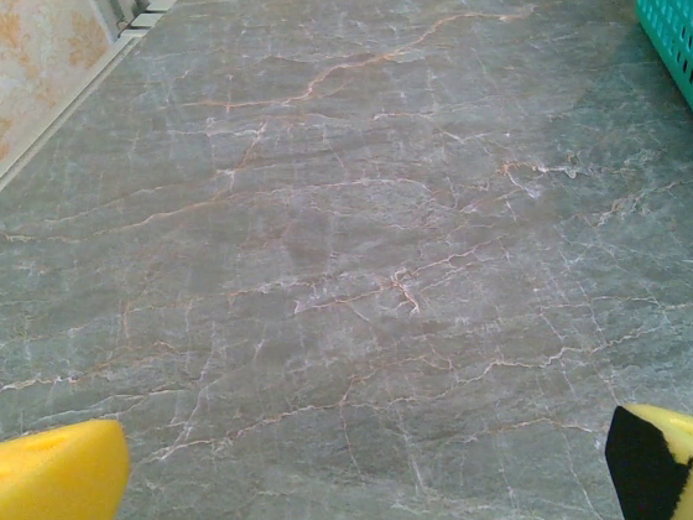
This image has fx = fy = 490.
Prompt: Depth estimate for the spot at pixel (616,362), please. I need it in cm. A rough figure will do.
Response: It's roughly 17 centimetres from the lens.

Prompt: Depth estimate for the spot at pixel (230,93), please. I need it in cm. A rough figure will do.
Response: It's roughly 31 centimetres from the lens.

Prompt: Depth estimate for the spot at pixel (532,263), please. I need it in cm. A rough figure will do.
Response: It's roughly 20 centimetres from the lens.

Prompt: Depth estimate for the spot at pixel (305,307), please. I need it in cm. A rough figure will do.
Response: It's roughly 20 centimetres from the lens.

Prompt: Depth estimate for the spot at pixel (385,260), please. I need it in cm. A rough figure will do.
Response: It's roughly 21 centimetres from the lens.

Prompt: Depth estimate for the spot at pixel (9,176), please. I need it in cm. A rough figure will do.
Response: It's roughly 28 centimetres from the lens.

